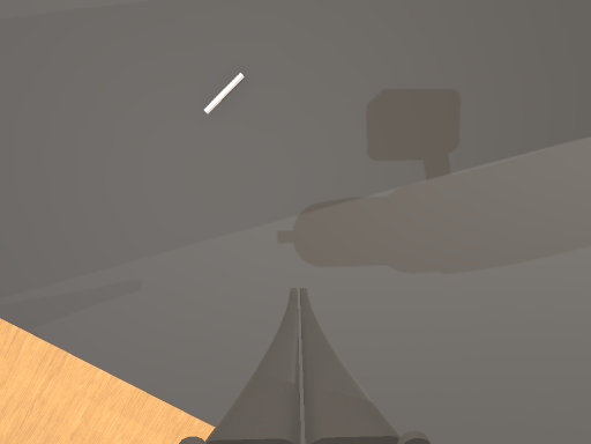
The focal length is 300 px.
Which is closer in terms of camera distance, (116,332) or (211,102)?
(211,102)

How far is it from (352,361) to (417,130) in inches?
7.13

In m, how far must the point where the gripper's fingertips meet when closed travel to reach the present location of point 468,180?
0.157

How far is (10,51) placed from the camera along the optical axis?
19.1 cm

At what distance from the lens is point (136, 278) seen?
222 millimetres

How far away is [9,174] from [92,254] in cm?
7.6

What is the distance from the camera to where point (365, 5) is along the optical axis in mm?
191

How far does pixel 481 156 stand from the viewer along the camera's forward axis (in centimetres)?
21.1

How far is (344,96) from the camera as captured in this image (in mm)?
201

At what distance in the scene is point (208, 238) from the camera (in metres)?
0.218

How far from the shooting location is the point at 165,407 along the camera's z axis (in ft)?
3.417

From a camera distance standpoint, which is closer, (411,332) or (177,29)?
(177,29)

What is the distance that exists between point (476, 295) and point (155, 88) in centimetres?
27.4

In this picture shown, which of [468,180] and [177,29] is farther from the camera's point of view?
[468,180]

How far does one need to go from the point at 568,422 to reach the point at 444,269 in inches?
7.20

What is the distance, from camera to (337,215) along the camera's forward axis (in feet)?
0.711

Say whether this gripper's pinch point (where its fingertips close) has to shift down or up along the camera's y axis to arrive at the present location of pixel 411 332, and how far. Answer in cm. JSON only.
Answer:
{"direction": "down", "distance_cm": 5.4}

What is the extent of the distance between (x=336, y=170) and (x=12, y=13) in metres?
0.226

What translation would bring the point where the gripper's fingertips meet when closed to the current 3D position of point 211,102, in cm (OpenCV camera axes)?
(-5.6, -11.1, 6.1)

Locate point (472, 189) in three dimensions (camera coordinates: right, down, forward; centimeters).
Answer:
(12.7, -2.4, 21.5)

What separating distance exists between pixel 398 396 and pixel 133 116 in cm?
29.1

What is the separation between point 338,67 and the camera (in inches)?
7.77

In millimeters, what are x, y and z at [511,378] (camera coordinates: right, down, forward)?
(177, 128, 247)

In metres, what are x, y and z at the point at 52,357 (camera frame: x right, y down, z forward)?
(-0.803, 0.448, 0.995)

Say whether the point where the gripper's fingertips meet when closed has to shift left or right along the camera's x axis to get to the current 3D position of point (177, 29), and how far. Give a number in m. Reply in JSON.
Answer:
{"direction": "left", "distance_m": 0.077}
